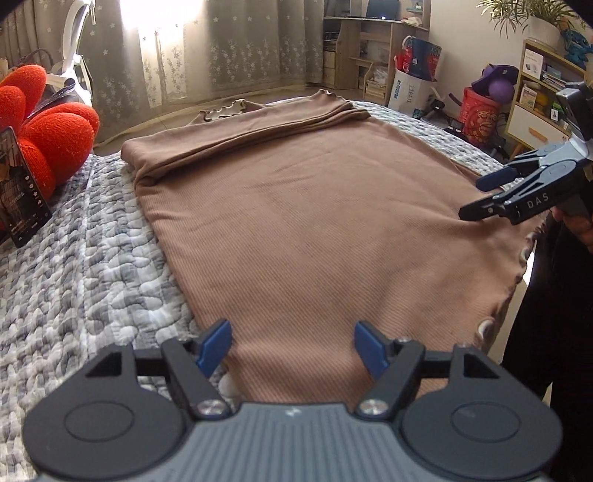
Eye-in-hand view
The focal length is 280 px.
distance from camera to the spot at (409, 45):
126.1 cm
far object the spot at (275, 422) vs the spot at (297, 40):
the spot at (297, 40)
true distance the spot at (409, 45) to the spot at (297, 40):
96.4 cm
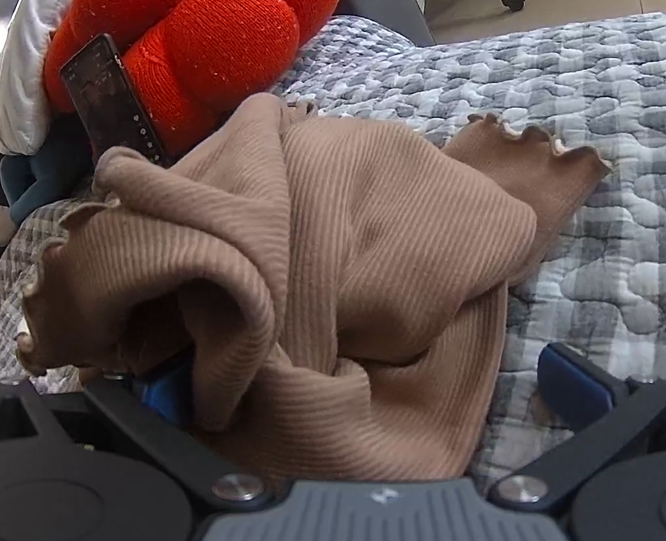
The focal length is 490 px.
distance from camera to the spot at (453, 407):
12.6 cm
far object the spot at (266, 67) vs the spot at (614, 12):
the spot at (614, 12)
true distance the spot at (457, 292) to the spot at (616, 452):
7.8 cm
